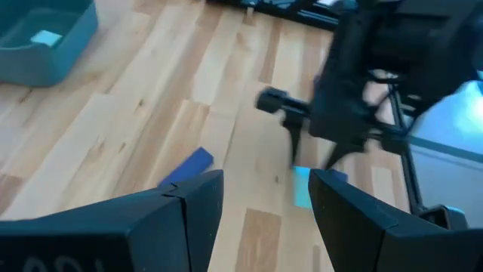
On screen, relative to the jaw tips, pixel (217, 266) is lower.
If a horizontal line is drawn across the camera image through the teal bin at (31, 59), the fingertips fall below it.
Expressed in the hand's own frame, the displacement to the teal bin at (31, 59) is 28 cm left, 4 cm up and 23 cm forward.
